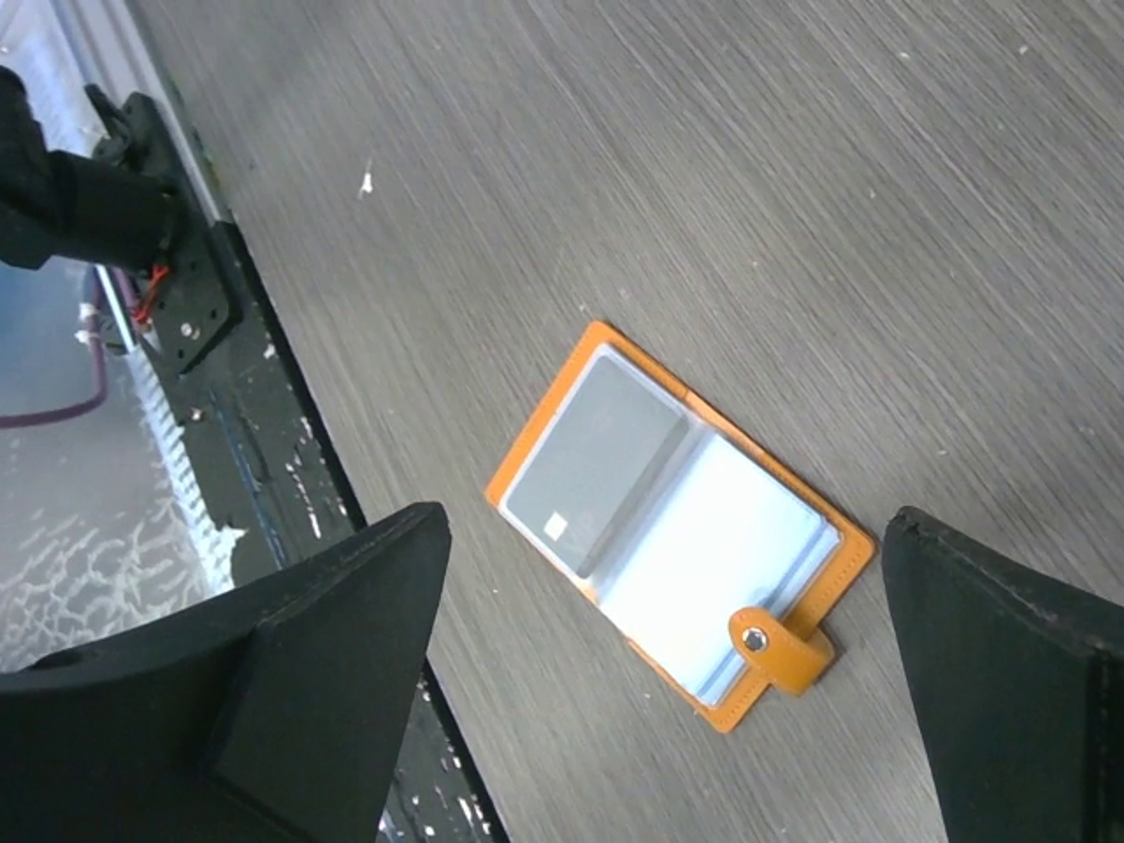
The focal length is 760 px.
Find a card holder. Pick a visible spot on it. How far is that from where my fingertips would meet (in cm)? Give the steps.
Where the fingertips would meet: pixel (658, 523), depth: about 14.9 cm
Card holder: pixel (712, 554), depth: about 30.9 cm
Forward = object depth - fingertip depth = 30.9 - 14.9 = 16.0 cm
Right of the fingertips: about 1.8 cm
Down from the fingertips: about 3.2 cm
Distance = sqrt(forward^2 + right^2 + down^2) = sqrt(16.0^2 + 1.8^2 + 3.2^2) = 16.4 cm
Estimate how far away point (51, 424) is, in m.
0.561
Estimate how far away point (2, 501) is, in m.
0.592
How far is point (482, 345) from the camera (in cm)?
38.0
